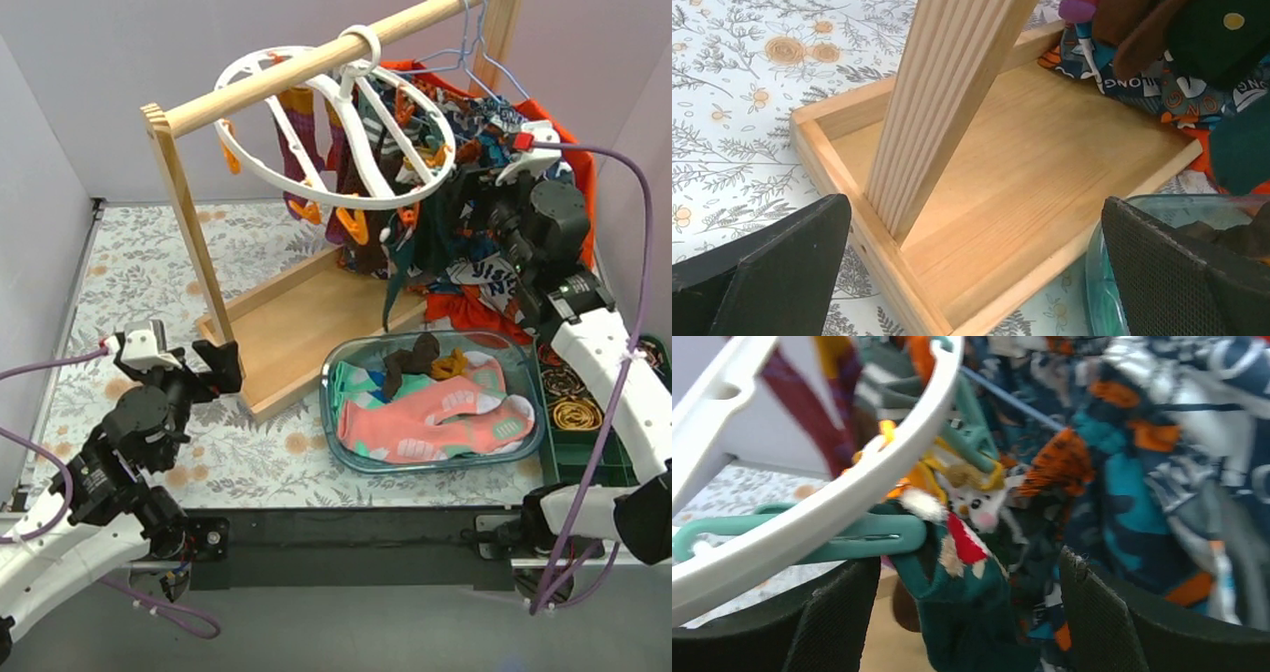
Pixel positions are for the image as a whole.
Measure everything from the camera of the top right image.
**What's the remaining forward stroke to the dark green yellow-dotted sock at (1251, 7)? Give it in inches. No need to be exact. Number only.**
11

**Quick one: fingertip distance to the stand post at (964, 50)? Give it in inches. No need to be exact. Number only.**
3

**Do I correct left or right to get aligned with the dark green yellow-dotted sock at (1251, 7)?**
right

